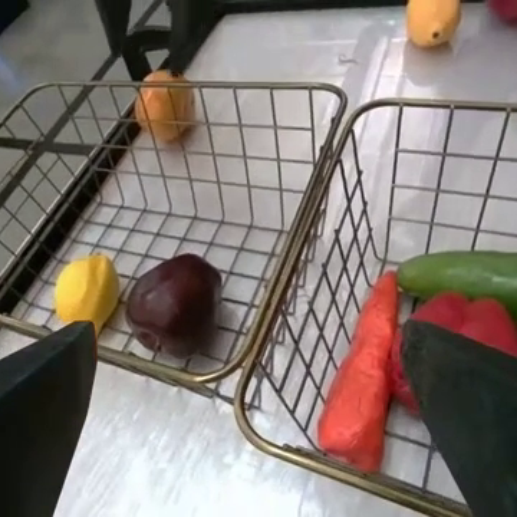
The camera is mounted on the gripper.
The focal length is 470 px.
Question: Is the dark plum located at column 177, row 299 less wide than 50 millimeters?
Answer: no

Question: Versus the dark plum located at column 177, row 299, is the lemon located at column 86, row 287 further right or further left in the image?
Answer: left

